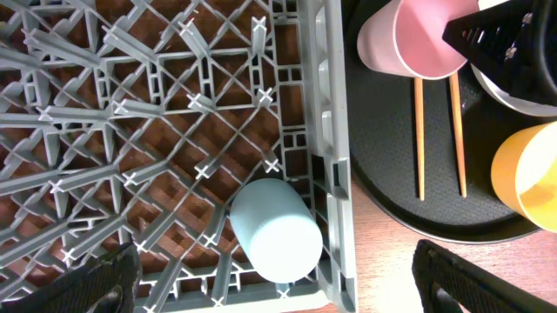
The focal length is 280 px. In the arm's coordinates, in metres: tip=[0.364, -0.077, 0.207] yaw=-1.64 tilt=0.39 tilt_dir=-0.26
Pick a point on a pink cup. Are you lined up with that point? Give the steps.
Pink cup: pixel (414, 25)
Going straight down, the gripper lands at: (263, 173)
Gap right in the picture ≈ 0.131 m
Gap up in the picture ≈ 0.139 m
Picture right, in the arm's axes = (cos(yaw), sin(yaw)) = (cos(-1.64), sin(-1.64)) = (-0.069, -0.998)
Picture up, in the arm's axes = (-sin(yaw), cos(yaw)) = (0.998, -0.069)
Move = gap right × picture right + gap up × picture up = 0.131 × (-0.069, -0.998) + 0.139 × (0.998, -0.069) = (0.130, -0.140) m
New position = tip + move = (0.364, -0.077) + (0.130, -0.140) = (0.494, -0.217) m
Length of the move = √(0.130² + (-0.140)²) = 0.191 m
Lined up (within 0.02 m)? 0.191 ≥ 0.02, so no
